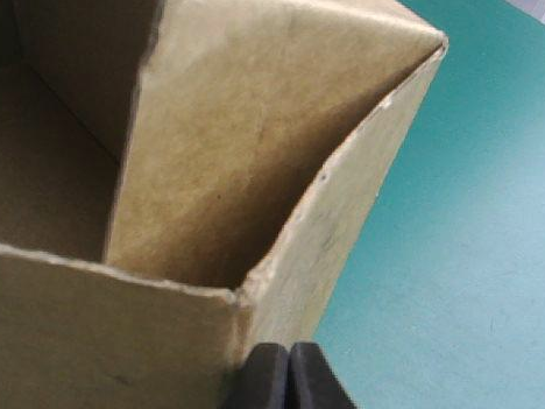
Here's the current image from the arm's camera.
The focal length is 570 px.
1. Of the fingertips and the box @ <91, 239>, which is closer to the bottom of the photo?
the fingertips
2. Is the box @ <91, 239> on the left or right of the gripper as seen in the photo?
left
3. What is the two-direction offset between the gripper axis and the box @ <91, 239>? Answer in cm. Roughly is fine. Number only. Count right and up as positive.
[-10, -3]
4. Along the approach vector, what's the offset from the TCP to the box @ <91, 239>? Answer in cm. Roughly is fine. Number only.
16
